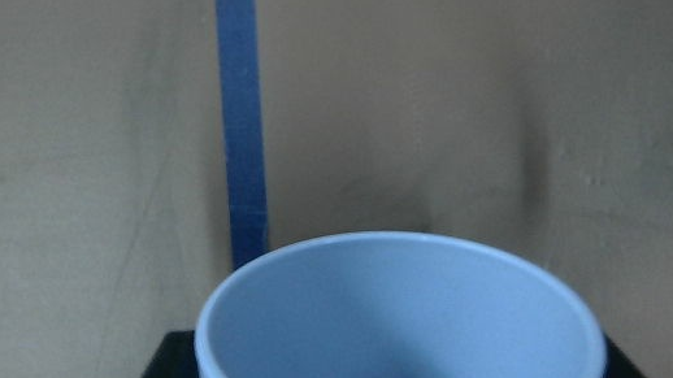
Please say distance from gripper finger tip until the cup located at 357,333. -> 1.8 cm
